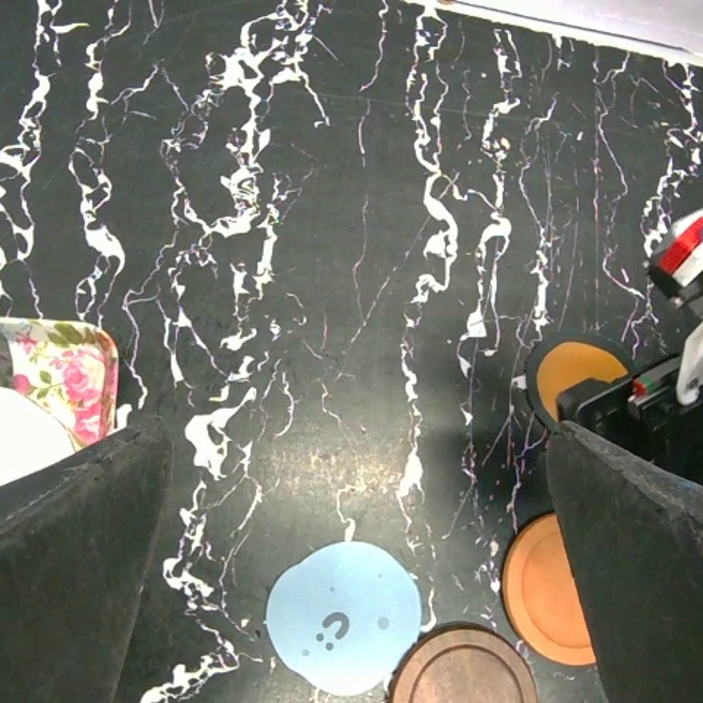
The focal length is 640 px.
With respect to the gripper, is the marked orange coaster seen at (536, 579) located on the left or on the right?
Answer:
right
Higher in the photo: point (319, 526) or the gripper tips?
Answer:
the gripper tips
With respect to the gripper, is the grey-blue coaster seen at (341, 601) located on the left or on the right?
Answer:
left
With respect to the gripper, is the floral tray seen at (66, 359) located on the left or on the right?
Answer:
left
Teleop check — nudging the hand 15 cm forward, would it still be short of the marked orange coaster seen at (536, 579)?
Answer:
nope
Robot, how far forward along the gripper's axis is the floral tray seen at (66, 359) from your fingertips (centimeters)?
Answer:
approx. 15.4 cm
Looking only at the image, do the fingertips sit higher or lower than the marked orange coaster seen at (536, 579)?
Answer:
higher
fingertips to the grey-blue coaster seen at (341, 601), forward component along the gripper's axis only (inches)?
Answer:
approx. 1.8 in
